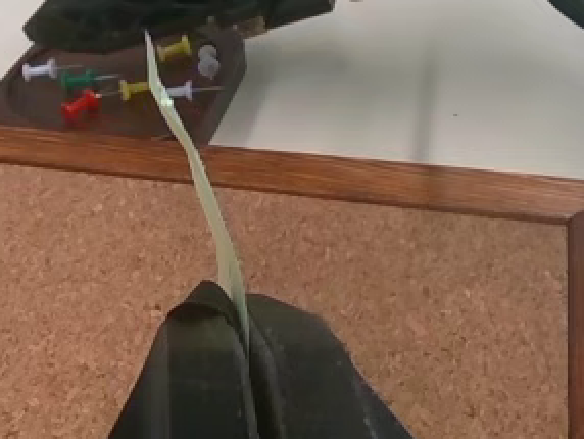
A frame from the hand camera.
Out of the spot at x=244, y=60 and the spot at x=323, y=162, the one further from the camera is the spot at x=244, y=60.
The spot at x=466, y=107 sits 29 cm from the camera.
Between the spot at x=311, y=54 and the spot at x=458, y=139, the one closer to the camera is the spot at x=458, y=139.
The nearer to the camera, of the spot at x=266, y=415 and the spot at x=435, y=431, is the spot at x=266, y=415.
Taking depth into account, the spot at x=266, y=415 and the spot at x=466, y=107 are 23 cm apart.
